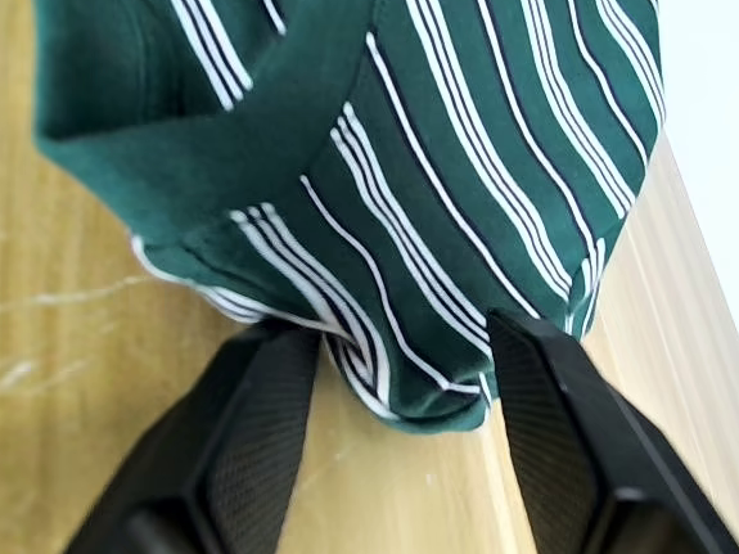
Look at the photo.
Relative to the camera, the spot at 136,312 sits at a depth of 3.3 inches.
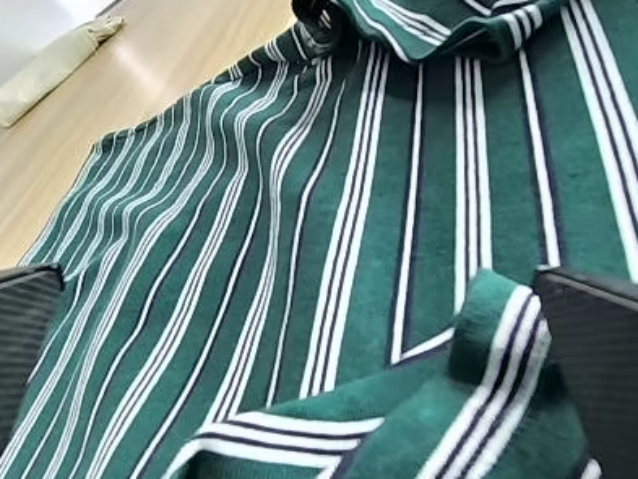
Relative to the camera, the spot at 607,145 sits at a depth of 5.5 inches.
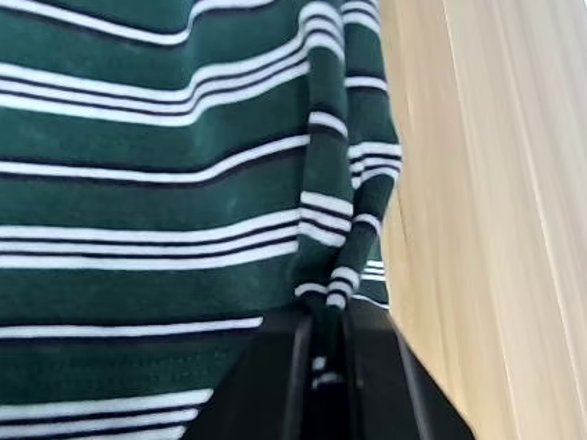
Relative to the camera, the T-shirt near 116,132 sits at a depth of 5.3 inches.
